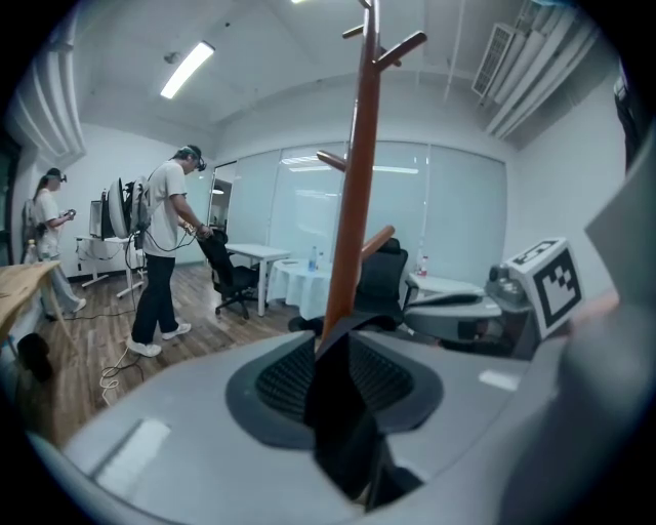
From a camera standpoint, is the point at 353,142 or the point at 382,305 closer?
the point at 353,142

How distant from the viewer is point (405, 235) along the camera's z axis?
5.878 ft

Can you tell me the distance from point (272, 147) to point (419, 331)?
10.292ft

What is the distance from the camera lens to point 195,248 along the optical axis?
3024 millimetres

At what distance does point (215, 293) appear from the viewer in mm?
2064

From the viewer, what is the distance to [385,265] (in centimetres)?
168.0

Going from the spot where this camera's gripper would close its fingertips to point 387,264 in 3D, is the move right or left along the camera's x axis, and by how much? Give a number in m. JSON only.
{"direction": "right", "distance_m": 0.641}

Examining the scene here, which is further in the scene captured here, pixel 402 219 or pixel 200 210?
pixel 200 210

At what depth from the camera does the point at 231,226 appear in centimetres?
273.4

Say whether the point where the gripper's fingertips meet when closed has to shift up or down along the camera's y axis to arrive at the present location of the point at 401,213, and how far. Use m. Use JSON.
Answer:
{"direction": "up", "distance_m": 0.597}

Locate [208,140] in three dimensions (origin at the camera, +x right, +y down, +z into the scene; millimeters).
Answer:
(-2865, -2760, 2561)

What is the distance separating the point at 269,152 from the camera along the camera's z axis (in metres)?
2.31

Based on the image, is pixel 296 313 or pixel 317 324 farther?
pixel 296 313

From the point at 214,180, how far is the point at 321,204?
3.05 meters

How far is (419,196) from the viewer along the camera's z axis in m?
1.68

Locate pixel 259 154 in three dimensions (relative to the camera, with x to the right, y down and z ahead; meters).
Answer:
(-1.281, -1.891, 2.380)

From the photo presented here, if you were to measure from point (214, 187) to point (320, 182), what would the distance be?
2.94 metres

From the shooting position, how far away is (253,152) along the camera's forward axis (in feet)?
7.95

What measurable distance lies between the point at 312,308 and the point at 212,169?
13.398 ft

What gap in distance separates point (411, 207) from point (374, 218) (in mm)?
482

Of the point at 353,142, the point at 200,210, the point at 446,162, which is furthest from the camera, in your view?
the point at 200,210

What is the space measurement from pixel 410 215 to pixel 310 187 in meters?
1.42

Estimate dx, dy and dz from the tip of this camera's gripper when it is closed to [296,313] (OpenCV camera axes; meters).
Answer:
(-0.458, 0.699, 1.890)

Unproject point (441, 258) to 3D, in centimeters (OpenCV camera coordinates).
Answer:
(137.4, 1.5, 167.8)

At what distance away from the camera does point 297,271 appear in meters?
1.35

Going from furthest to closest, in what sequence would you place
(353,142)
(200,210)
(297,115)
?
(200,210), (297,115), (353,142)

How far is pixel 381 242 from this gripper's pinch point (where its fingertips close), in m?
0.14
